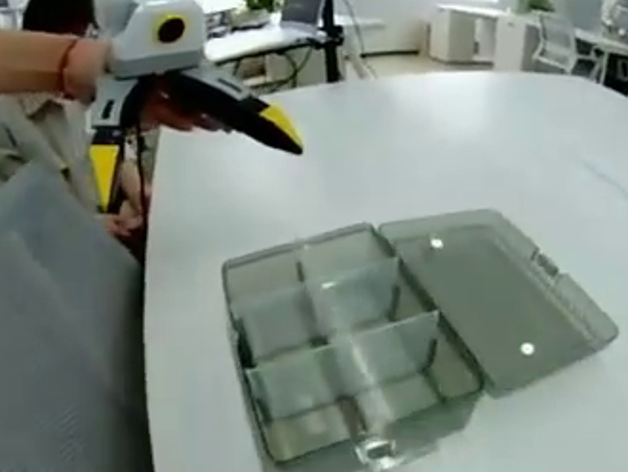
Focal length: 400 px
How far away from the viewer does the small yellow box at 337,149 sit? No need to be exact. I can't find the small yellow box in this picture.
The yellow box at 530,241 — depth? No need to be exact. I can't answer that: there isn't a yellow box in the photo.
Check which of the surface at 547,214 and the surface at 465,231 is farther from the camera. The surface at 547,214.
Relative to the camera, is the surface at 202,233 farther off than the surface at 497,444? Yes.
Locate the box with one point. 349,351
